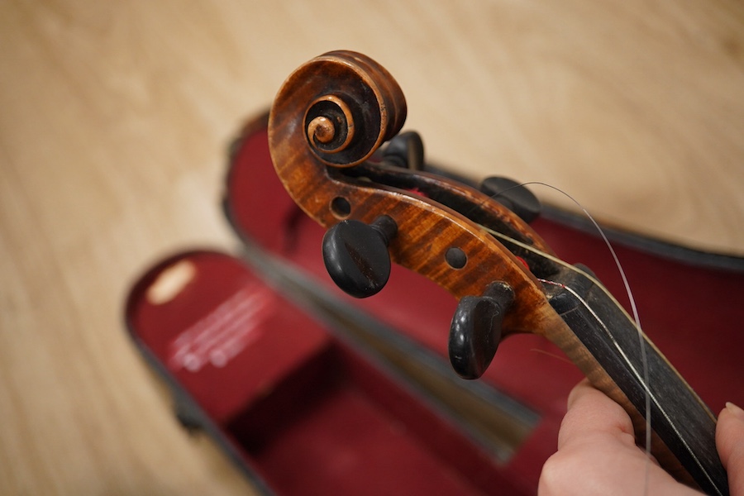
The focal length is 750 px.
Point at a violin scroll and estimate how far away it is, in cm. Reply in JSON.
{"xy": [343, 106], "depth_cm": 22.3}
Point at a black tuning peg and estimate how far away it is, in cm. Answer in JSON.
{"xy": [478, 330], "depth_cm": 20.9}
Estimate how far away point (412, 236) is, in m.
0.247
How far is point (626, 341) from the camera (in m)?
0.235
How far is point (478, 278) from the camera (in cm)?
24.1
